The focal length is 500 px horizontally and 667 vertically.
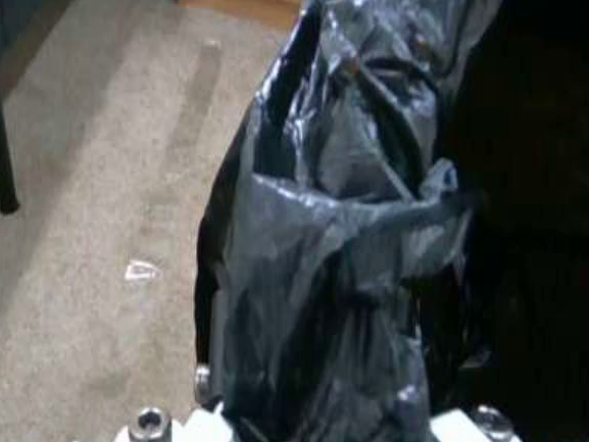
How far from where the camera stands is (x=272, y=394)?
8.5 centimetres

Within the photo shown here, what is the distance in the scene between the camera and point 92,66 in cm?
94.3

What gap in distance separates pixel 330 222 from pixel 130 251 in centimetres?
65.4

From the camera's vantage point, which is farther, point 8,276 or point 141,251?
point 141,251

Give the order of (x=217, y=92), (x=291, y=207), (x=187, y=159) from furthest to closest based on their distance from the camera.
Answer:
(x=217, y=92)
(x=187, y=159)
(x=291, y=207)

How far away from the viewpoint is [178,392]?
58.1 cm

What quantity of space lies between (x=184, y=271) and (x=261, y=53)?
1.727 feet

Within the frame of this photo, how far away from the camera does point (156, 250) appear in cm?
70.6

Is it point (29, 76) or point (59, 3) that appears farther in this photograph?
point (59, 3)

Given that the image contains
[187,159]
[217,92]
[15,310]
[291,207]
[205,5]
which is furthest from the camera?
[205,5]

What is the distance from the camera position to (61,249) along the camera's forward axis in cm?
66.5

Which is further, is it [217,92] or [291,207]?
[217,92]

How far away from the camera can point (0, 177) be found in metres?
0.654

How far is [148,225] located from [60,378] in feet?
0.754

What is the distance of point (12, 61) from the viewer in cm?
89.7

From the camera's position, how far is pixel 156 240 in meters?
0.717

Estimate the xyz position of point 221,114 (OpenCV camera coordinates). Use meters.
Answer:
(-0.140, -0.148, 0.941)

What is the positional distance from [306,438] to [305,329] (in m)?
0.014

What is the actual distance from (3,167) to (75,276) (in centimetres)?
15.1

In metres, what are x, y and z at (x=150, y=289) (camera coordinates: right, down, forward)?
(-0.196, 0.069, 0.661)

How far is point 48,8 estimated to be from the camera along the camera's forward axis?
1029mm

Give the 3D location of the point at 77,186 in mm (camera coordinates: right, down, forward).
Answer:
(-336, -41, 746)

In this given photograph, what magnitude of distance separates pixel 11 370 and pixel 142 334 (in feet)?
0.510
